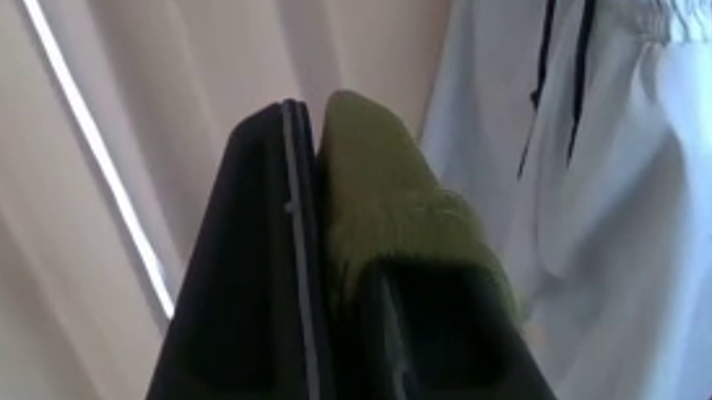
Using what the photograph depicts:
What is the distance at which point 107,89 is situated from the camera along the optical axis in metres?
0.72

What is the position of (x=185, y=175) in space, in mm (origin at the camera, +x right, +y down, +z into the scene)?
(-168, -25, 825)

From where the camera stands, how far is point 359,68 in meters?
0.84

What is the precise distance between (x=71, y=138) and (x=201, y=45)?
144mm

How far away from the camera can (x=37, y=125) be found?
0.71 m

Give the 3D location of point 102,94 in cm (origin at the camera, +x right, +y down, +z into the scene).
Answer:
(-22.1, -9.2, 72.1)

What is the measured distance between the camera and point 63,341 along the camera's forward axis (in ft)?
3.03

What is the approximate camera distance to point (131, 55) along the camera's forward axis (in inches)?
27.95

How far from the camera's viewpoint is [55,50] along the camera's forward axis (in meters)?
0.67

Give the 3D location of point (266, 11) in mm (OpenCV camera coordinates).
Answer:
(-78, -164, 731)

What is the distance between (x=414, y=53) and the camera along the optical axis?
2.764 ft

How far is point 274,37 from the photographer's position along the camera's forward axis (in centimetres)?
75.1

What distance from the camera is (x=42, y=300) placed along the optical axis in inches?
34.15
